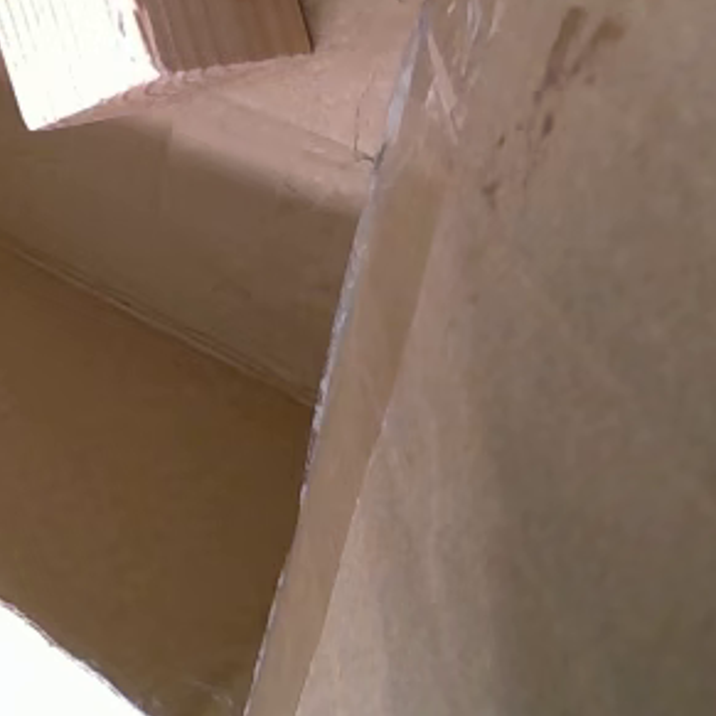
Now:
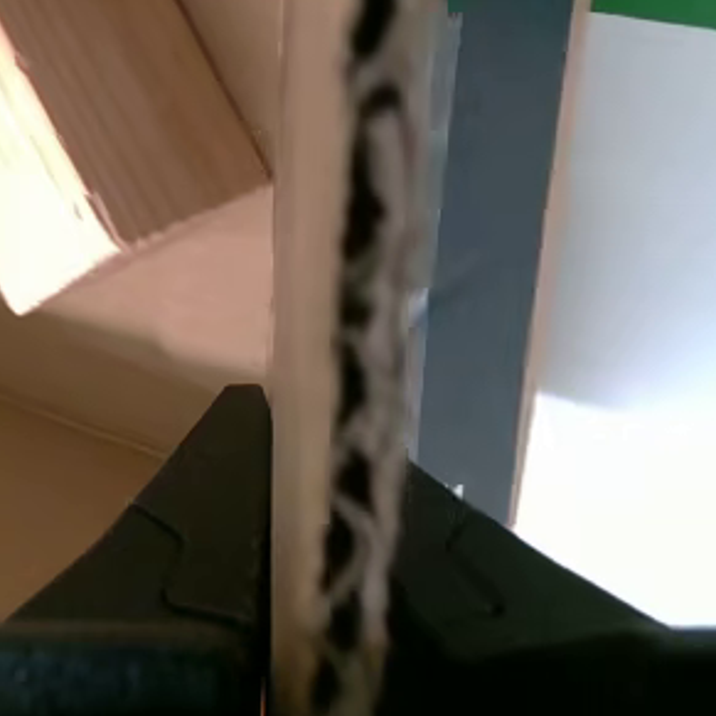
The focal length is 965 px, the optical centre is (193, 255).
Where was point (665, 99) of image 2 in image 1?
out of view
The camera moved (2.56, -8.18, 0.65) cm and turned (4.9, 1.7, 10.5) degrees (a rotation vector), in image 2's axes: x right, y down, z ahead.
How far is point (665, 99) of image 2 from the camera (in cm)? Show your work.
Same point in image 1: out of view, so can't triangulate
Depth by eye ≈ 16.8 cm
